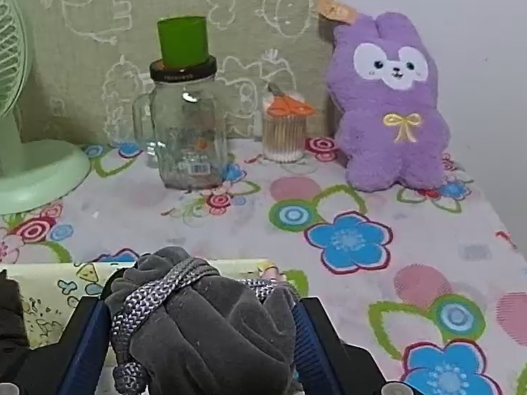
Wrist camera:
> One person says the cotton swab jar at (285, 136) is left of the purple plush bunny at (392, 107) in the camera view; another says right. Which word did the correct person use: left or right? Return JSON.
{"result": "left"}
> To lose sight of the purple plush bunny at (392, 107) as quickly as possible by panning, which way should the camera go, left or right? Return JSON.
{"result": "left"}
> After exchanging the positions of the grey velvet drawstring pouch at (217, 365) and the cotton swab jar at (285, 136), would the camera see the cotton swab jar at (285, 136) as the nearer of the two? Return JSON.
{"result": "yes"}
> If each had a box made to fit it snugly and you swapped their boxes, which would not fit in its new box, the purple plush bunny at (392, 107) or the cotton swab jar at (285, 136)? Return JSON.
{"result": "the purple plush bunny"}
